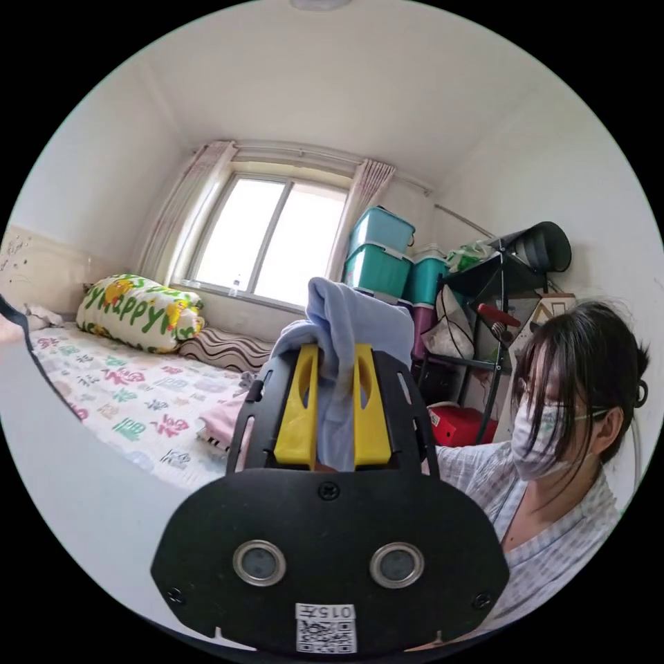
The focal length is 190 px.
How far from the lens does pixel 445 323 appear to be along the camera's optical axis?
977mm

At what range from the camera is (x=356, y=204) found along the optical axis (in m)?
1.651

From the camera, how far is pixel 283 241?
76.72 inches

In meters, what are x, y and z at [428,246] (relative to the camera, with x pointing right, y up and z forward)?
(0.810, 0.786, 1.438)

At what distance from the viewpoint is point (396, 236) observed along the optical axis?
122.1 cm

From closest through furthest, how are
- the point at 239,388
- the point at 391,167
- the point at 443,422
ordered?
the point at 443,422
the point at 239,388
the point at 391,167

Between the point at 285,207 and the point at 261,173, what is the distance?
28.41 inches

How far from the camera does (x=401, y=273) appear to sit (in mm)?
1226

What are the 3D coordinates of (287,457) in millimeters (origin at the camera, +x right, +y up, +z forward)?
(-17, -42, 60)

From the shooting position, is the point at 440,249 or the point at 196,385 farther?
the point at 440,249

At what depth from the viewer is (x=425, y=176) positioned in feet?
5.690

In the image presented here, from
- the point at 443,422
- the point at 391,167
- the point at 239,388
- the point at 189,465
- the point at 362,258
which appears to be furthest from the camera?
the point at 391,167

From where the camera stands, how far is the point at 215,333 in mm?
1458

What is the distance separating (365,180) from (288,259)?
1.219m

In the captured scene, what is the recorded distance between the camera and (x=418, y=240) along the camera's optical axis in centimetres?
173.9

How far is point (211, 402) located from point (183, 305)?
92.6 centimetres

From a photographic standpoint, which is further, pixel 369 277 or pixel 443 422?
pixel 369 277

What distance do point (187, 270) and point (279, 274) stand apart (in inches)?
44.79

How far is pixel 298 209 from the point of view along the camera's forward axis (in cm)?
195.1

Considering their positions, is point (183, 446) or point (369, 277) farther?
point (369, 277)

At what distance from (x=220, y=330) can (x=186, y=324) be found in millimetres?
359

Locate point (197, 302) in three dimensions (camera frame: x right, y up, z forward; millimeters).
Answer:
(-1215, 318, 1454)

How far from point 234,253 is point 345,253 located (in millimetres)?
1274
